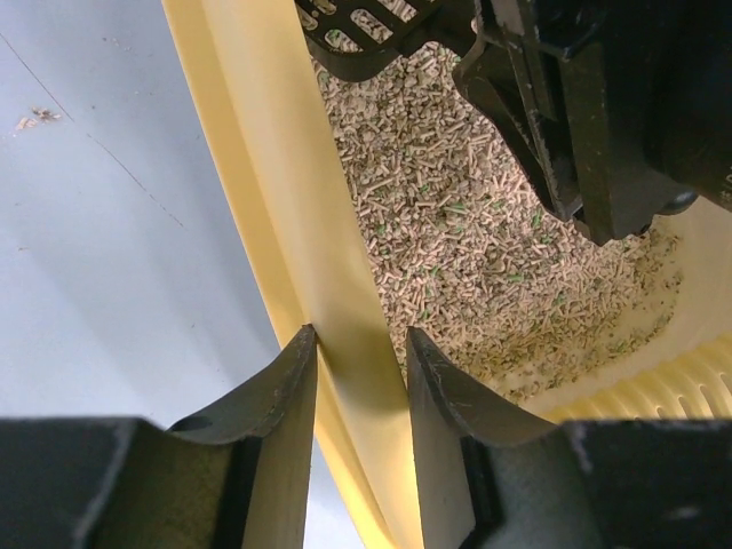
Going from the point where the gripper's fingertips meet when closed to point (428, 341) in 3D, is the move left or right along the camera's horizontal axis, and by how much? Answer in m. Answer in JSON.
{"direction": "right", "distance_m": 0.020}

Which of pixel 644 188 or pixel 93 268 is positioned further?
pixel 93 268

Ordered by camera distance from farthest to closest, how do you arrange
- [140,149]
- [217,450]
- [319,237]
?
1. [140,149]
2. [319,237]
3. [217,450]

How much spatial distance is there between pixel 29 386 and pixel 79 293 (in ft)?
0.180

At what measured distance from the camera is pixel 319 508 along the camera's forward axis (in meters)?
0.264

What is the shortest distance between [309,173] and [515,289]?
171mm

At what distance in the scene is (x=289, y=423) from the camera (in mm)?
91

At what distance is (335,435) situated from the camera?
16.7cm

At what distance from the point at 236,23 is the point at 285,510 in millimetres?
107

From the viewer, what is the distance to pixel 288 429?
0.293ft

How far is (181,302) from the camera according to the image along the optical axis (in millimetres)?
238

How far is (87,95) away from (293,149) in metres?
0.171

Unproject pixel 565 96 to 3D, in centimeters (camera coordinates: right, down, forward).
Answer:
(4.0, -3.7, 8.8)

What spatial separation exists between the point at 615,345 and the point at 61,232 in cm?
31.5

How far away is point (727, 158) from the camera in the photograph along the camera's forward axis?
0.249 ft

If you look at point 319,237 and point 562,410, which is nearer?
point 319,237

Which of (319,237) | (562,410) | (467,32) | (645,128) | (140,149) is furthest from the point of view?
(562,410)

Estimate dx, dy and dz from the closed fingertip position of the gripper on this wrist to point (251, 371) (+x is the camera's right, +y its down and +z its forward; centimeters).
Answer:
(-6.2, 3.3, 9.9)

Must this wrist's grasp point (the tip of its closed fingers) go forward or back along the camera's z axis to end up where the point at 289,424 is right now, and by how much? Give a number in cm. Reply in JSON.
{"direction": "back", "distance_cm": 5.9}

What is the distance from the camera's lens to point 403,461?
0.152 m

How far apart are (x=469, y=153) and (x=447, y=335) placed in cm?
9.9

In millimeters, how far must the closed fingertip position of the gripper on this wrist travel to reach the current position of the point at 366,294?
25

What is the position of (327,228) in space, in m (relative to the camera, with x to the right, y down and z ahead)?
(-0.010, -0.014, 0.120)

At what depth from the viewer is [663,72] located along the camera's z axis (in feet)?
0.246

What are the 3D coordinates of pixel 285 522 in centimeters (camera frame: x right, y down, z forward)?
(-1.5, 4.7, 8.6)

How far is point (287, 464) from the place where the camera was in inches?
3.48

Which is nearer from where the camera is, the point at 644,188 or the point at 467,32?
the point at 644,188
